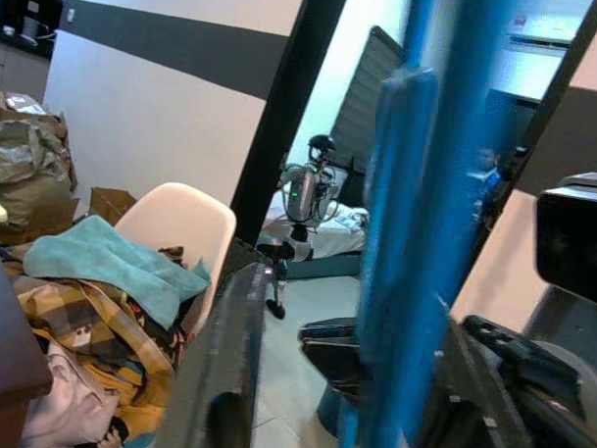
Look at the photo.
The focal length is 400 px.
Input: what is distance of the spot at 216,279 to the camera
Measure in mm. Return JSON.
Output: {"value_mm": 827}
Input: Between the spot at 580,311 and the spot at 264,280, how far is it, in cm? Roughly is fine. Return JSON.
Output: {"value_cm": 14}
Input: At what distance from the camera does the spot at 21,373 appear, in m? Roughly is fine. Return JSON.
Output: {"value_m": 0.38}
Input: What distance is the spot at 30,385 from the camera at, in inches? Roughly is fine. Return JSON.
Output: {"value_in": 15}
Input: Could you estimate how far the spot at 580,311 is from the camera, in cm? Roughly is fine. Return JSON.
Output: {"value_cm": 16}
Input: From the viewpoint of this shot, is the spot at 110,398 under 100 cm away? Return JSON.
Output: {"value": true}
